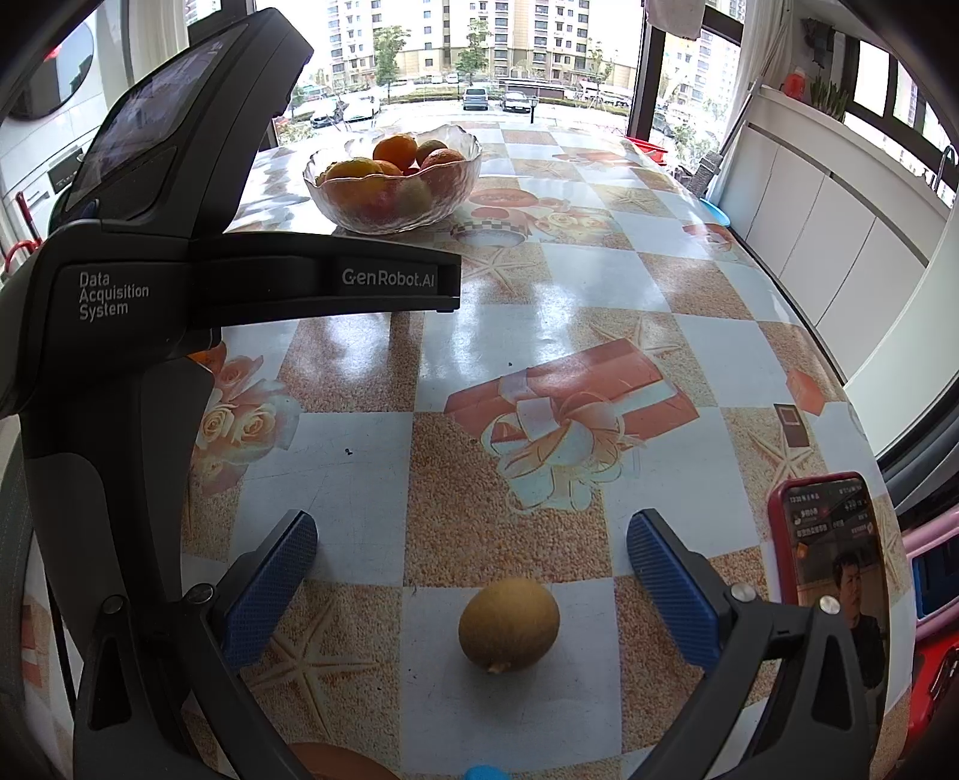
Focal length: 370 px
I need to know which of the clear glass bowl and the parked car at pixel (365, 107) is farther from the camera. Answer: the parked car
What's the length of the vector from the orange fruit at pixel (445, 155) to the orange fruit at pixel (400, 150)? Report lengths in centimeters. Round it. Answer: 6 centimetres
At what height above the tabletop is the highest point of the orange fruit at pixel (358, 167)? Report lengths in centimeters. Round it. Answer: 5 centimetres
